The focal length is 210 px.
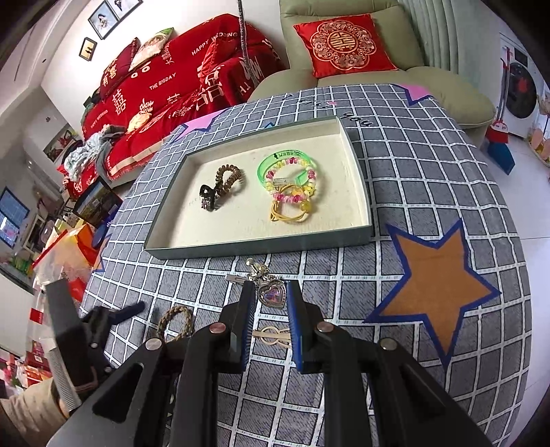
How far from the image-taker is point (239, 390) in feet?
0.54

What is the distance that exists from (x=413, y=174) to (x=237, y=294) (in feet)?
0.87

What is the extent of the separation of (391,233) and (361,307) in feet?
0.28

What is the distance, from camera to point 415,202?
20.5cm

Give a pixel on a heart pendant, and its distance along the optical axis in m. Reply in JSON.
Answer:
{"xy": [272, 297], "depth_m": 0.134}

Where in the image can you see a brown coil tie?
(229, 177)

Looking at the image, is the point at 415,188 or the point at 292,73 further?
the point at 292,73

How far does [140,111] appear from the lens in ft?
4.70

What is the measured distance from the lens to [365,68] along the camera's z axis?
2.129ft

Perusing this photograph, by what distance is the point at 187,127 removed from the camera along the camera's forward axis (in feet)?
1.85

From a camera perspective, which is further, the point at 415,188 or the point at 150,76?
the point at 150,76

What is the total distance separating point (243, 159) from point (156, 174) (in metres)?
0.26

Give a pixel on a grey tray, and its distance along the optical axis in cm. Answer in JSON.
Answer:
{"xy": [261, 248], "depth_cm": 22.2}

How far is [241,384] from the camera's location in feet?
0.55

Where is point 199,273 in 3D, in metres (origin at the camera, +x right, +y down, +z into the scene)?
(-0.088, 0.048, 0.252)

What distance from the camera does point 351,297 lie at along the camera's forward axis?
180mm

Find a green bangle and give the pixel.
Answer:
(266, 165)

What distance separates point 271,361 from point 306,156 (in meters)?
0.25

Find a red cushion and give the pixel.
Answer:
(344, 45)

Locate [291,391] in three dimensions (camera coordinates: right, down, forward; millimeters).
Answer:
(20, 141, 152)

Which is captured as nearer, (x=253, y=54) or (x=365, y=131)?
(x=365, y=131)

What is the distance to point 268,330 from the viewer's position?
0.19 metres

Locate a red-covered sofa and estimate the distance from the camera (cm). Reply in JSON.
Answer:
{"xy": [165, 86], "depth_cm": 126.1}
